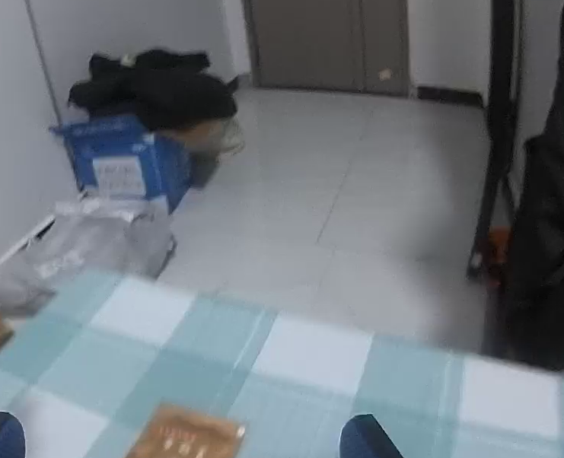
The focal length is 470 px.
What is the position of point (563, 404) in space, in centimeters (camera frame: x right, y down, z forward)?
(20.3, 10.9, 26.8)

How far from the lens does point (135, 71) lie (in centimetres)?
117.6

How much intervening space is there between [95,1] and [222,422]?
147.2cm

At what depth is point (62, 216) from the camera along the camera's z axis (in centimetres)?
115.7

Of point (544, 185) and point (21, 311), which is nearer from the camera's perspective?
point (544, 185)

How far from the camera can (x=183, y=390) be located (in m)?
0.30

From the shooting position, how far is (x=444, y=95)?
2239 millimetres

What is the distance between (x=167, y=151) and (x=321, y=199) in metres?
0.47

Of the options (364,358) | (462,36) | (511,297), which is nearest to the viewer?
(364,358)

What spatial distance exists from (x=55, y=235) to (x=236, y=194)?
0.58 metres

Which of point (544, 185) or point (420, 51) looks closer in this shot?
point (544, 185)

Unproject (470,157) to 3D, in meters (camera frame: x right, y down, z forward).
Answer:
(0.714, -0.279, 1.662)

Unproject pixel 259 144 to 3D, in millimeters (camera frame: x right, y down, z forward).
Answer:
(-78, -324, 1798)

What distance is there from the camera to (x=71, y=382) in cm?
30.4

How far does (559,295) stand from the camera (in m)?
0.39

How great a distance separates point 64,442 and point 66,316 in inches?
5.18

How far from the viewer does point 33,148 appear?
3.772ft

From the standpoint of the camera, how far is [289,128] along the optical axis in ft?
6.36

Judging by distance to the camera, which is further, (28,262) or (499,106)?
(28,262)

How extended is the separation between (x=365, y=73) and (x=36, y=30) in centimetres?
167.1

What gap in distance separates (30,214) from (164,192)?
15.27 inches

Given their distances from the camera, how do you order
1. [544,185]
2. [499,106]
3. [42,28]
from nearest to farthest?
1. [544,185]
2. [499,106]
3. [42,28]

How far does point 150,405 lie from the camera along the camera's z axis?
287 millimetres
